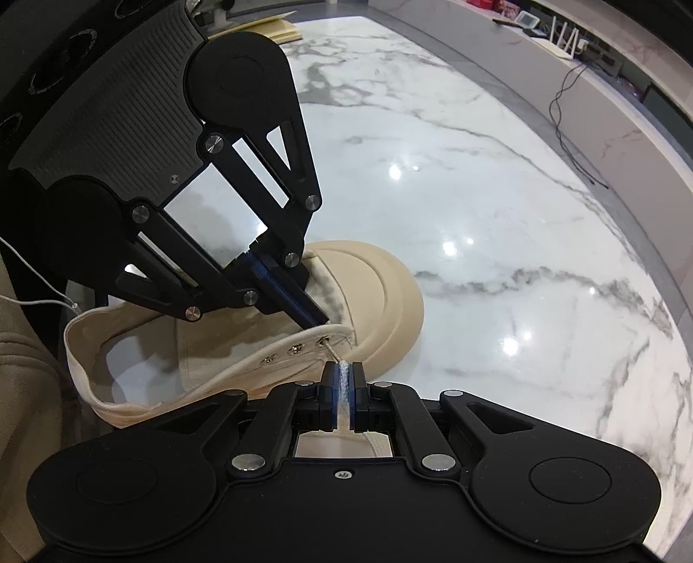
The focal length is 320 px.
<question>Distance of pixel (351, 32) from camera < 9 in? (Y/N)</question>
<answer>N</answer>
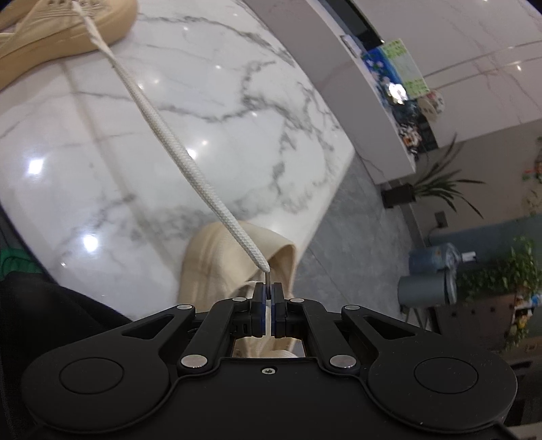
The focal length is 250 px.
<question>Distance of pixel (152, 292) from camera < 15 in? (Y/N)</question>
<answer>Y</answer>
